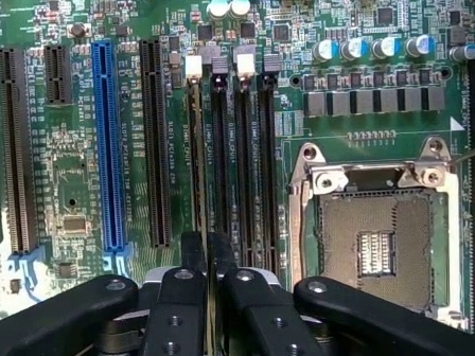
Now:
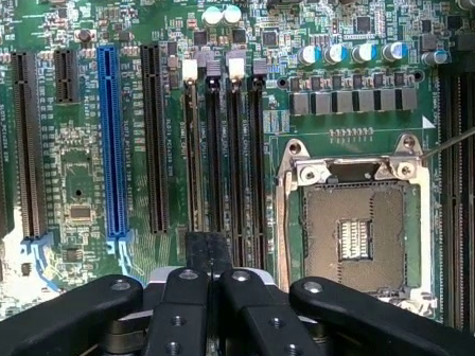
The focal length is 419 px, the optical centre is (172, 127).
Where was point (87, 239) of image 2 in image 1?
[82, 253]
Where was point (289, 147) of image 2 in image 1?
[304, 152]
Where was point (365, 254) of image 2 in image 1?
[387, 270]
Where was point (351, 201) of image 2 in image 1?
[372, 211]
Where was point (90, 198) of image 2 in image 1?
[85, 208]
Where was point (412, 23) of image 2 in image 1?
[439, 15]
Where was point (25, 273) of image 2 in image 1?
[15, 291]
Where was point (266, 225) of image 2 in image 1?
[278, 237]
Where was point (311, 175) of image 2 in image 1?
[327, 182]
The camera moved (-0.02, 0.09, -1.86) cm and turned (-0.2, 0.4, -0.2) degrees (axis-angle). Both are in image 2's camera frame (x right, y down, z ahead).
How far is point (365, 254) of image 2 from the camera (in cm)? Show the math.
In image 1: (387, 270)
Lens distortion: small
Without the rotation = (387, 270) rotated by (0.2, -0.4, 0.2) degrees = (383, 269)
Parallax in x = 383 - 365 = 18 px
Pixels from centre = 383 - 172 = 211 px
Depth = (focal length * move right - pixels from centre * move ahead) / parallax = (419 * (-0.02) - 211 * (-1.86)) / 18 = (-8.38 - (-392.46)) / 18 = 384.08 / 18 = 21.3 cm
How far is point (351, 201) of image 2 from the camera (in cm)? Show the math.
In image 1: (372, 211)
Lens distortion: small
Without the rotation = (372, 211) rotated by (0.2, -0.4, 0.2) degrees = (368, 210)
Parallax in x = 368 - 351 = 17 px
Pixels from centre = 368 - 172 = 196 px
Depth = (focal length * move right - pixels from centre * move ahead) / parallax = (419 * (-0.02) - 196 * (-1.86)) / 17 = (-8.38 - (-364.56)) / 17 = 356.18 / 17 = 21.0 cm
